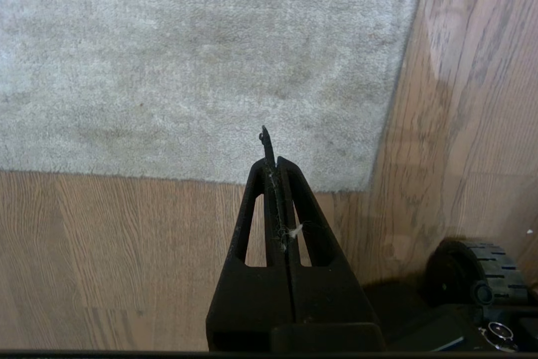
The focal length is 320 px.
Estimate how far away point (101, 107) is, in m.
0.45
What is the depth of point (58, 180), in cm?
50.8
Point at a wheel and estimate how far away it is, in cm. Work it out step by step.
Pixel: (473, 275)
Edge pixels: (426, 272), (519, 271)
Size in pixels = √((519 − 426)² + (272 − 271)²) = 93 px
Actual size ≈ 13.4 cm
Distance = focal length × actual size ÷ size in pixels = 320 × 13.4 ÷ 93 = 46.1 cm
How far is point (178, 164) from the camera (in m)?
0.48
